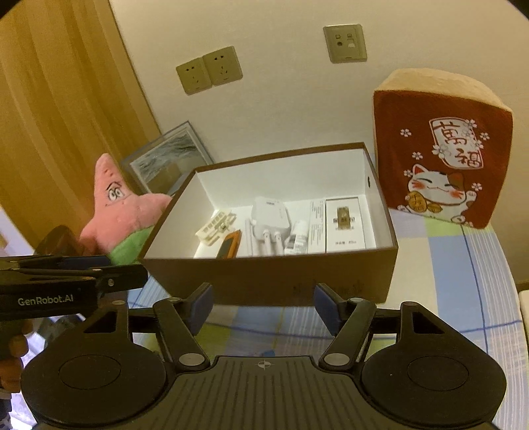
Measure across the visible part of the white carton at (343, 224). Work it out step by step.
Real span ≈ 5.7 cm
Edges: (326, 226), (362, 223)
Apparent span = √((362 - 326)² + (226 - 223)²) = 36 px
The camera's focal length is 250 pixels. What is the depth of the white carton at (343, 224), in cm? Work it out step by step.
Depth = focal length × real span / apparent span = 250 × 5.7 / 36 = 39.6 cm
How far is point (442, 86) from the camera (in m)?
0.246
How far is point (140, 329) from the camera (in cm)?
7.9
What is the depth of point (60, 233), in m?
0.314
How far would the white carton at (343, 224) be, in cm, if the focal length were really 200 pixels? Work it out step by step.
Depth = focal length × real span / apparent span = 200 × 5.7 / 36 = 31.7 cm
